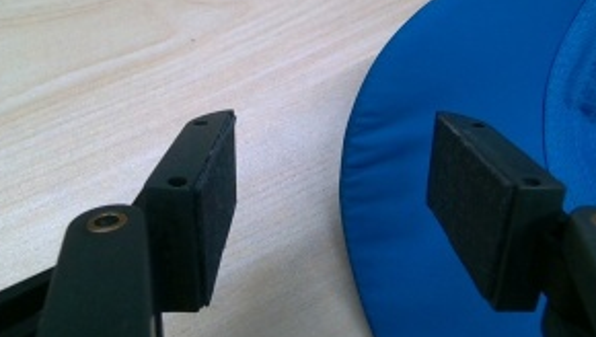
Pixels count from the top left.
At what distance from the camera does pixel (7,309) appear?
6.7 cm
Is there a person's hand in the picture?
No, there isn't
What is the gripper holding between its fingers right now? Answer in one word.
Nothing
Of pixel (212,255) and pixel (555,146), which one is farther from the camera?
pixel (555,146)
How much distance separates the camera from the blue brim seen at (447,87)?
14.2 cm
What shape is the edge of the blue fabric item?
Curved, like an arc
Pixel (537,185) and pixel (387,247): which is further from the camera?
pixel (387,247)
